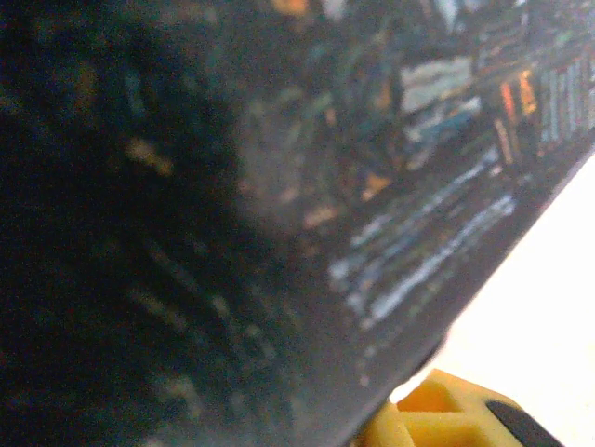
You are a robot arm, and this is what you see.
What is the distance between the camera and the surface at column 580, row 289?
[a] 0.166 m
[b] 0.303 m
[b]

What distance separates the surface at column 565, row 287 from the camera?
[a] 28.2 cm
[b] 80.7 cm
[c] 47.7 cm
[a]

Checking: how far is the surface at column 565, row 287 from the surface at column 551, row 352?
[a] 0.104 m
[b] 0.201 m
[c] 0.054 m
[c]

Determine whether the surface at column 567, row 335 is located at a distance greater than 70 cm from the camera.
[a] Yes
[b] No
[b]

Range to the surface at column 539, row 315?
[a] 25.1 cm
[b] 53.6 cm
[a]

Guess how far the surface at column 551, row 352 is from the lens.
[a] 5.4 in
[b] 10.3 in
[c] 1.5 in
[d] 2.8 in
[b]

